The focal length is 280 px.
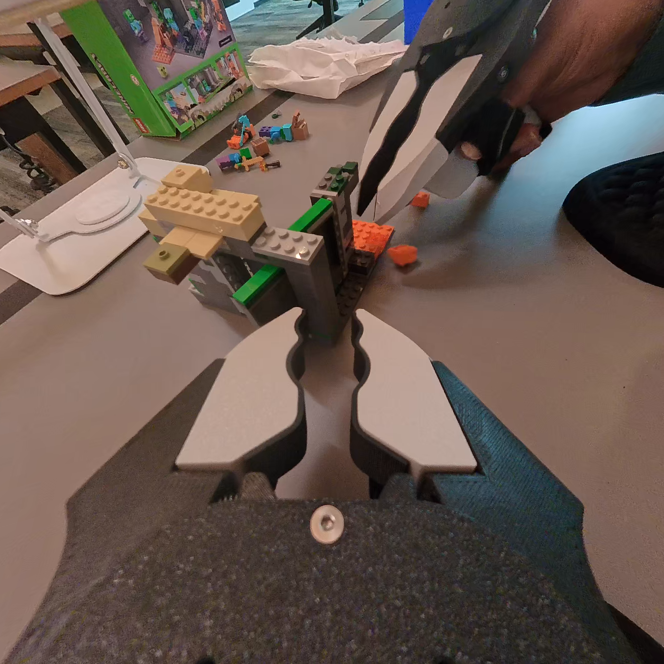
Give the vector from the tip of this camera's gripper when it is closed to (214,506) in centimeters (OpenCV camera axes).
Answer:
(-2.0, 4.1, -9.3)

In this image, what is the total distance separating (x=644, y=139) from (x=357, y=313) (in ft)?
1.195

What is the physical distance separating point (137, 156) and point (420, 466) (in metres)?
0.559

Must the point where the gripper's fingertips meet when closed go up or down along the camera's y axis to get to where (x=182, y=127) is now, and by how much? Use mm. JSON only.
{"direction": "up", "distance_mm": 293}

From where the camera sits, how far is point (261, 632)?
38 millimetres

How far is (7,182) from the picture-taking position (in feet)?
7.257

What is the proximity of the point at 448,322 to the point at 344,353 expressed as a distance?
0.075m

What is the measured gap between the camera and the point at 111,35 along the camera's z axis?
33.5cm

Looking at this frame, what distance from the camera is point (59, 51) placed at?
0.264 m

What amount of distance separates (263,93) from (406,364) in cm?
59.3

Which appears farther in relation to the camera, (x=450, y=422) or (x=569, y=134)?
(x=569, y=134)

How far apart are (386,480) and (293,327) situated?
63 mm

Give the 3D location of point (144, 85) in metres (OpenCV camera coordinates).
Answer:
(-0.251, -0.329, 0.372)

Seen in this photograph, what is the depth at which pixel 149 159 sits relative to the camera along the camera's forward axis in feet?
1.302

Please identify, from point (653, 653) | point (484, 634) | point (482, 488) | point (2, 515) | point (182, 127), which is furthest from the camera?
point (182, 127)

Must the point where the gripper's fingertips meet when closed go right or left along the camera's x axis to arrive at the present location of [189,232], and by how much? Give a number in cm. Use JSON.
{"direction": "left", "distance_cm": 7.3}

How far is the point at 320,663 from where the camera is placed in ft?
0.117

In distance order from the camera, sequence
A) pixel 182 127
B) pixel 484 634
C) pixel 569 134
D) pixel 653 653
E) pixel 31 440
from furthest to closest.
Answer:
pixel 182 127, pixel 569 134, pixel 31 440, pixel 653 653, pixel 484 634

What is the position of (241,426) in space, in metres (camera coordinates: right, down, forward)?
(-0.023, 0.024, 0.070)

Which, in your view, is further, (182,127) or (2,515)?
(182,127)

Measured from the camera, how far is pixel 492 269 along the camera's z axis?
0.693ft

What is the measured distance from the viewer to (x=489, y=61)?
13.6 centimetres

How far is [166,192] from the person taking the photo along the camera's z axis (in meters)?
0.149

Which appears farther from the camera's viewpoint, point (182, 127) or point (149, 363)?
point (182, 127)

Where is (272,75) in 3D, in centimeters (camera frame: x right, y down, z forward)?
(-9.9, -42.6, 46.3)

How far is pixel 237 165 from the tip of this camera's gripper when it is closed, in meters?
0.301

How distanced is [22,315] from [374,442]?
0.362 metres
